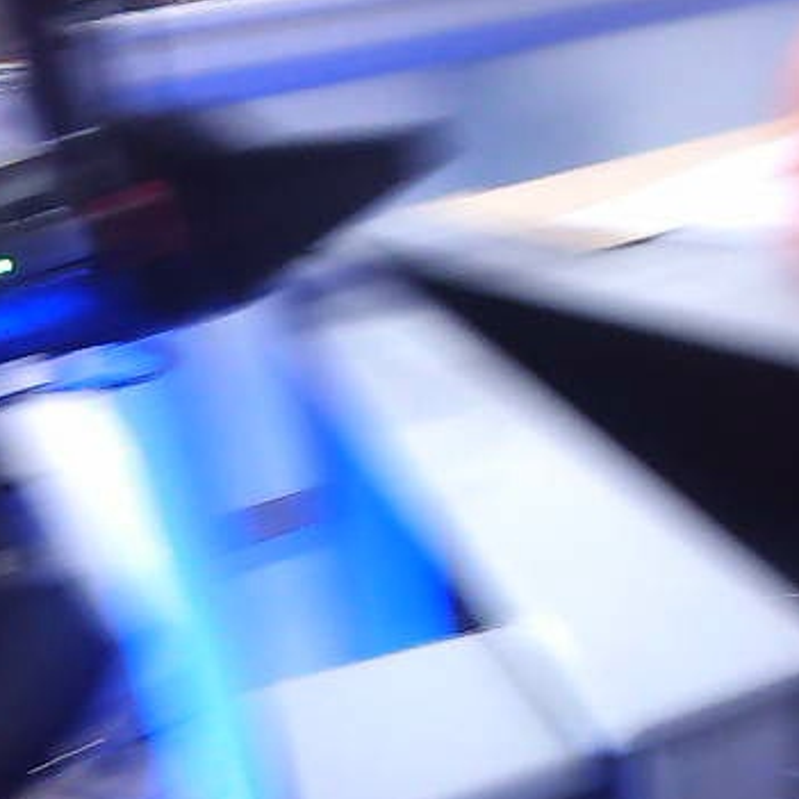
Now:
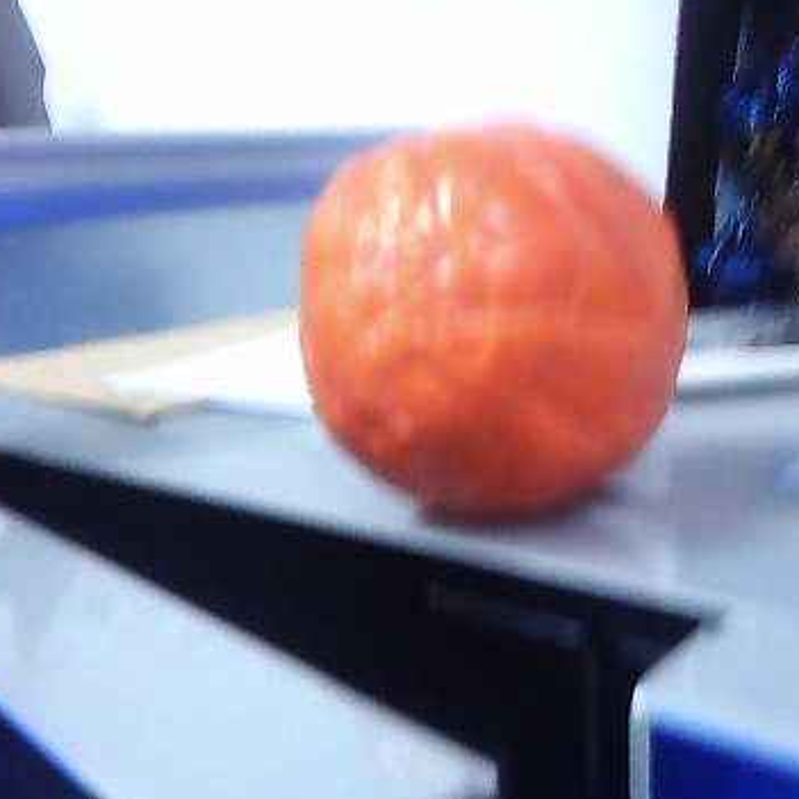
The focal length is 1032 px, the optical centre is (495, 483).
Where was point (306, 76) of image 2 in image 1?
out of view
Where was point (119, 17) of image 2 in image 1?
out of view
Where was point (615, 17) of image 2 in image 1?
out of view
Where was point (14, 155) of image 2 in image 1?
out of view
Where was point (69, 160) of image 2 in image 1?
out of view
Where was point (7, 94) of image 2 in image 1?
out of view
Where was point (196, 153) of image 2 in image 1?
out of view
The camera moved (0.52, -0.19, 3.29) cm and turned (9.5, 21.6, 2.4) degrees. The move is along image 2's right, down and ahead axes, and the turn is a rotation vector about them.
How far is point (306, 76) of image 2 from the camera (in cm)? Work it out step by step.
In image 1: out of view, so can't triangulate
Estimated depth ≈ 101.9 cm
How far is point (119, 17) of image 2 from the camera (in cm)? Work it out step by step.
In image 1: out of view, so can't triangulate
Estimated depth ≈ 118.7 cm
